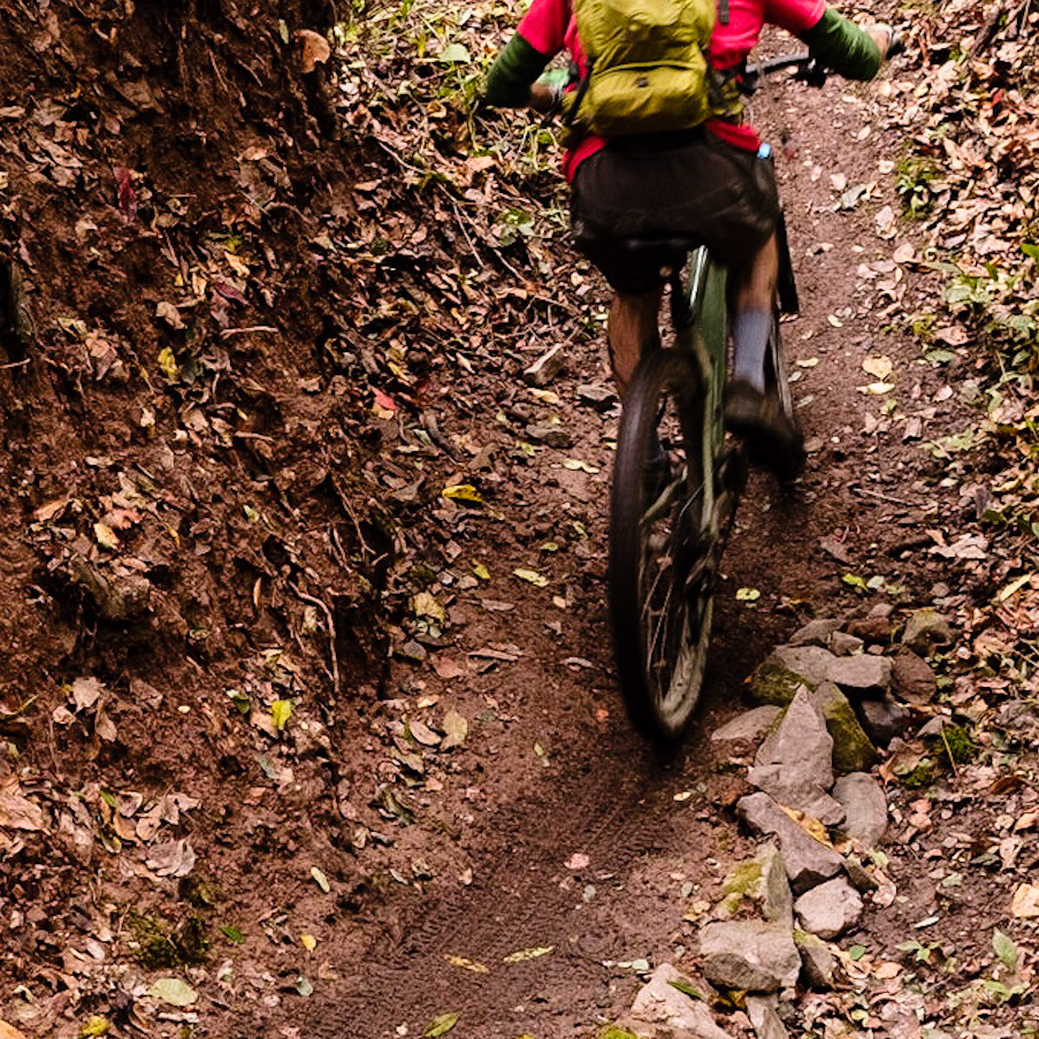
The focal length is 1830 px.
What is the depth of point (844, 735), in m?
5.852
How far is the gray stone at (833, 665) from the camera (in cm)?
614.8
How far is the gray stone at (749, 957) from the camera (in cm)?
494.1
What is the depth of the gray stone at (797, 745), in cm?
575.8
